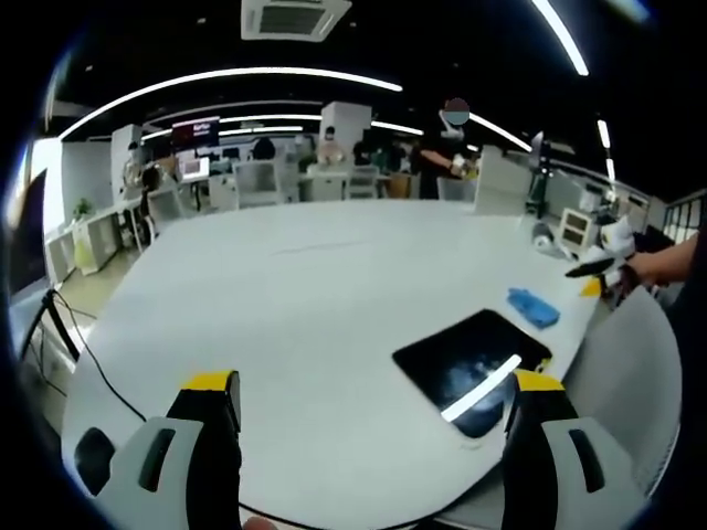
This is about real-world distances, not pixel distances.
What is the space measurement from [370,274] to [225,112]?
3.382 m

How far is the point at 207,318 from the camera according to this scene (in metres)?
0.315

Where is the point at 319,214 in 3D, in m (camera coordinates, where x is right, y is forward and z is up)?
(-0.187, 0.939, 0.228)

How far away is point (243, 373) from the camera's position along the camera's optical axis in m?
0.238

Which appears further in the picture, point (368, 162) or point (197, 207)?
point (368, 162)

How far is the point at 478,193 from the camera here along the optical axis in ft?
3.690

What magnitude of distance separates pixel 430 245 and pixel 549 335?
17.21 inches

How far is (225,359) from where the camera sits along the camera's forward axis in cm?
25.2

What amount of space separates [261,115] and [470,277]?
3.411m

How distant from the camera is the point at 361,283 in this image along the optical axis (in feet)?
1.491

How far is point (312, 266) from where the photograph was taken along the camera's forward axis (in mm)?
507

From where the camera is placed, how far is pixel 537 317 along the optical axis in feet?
1.139

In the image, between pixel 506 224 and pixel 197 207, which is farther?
pixel 197 207

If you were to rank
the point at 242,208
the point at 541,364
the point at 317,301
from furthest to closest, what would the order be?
the point at 242,208, the point at 317,301, the point at 541,364

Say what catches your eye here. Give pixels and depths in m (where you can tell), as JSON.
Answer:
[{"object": "mirror", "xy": [473, 359]}, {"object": "white bench", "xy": [309, 320], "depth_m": 0.343}]

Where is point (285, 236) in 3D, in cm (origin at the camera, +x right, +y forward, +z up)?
(-23.8, 67.1, 9.9)

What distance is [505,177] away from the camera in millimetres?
1156

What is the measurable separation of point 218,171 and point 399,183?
2.624 m
